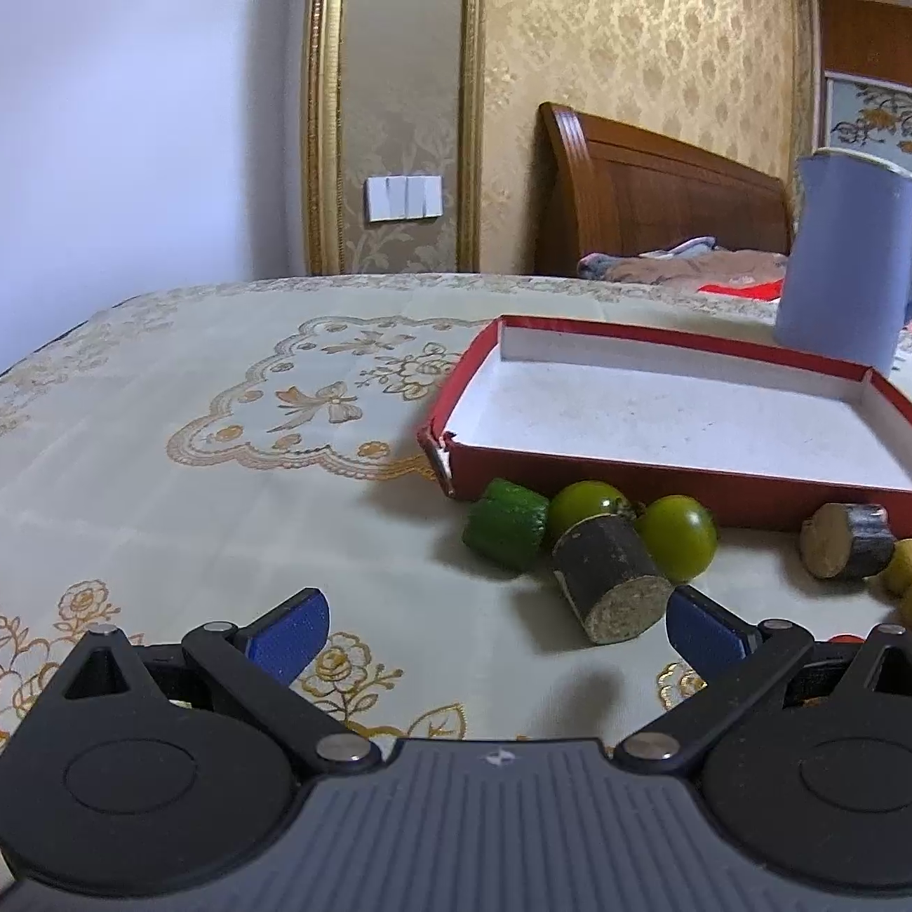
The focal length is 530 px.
If the robot picked up the red-edged tray seen at [767, 435] and set it down at the green chunk seen at [505, 527], would the object move farther from the camera or closer to the camera? closer
Which side of the image would the red-edged tray seen at [767, 435] move toward on its way to the green chunk seen at [505, 527], the left or the right? left
The gripper's maximum opening is 2.9 inches. Is the green chunk seen at [505, 527] too wide to go between the fingers? Reply YES or NO. NO
